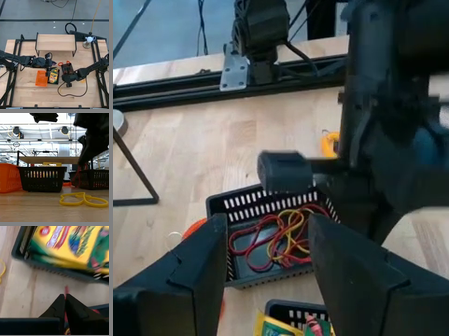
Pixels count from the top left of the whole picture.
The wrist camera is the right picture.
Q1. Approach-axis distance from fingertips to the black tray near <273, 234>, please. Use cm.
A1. Looks like 22.3 centimetres.

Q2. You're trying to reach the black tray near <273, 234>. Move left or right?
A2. The answer is right.

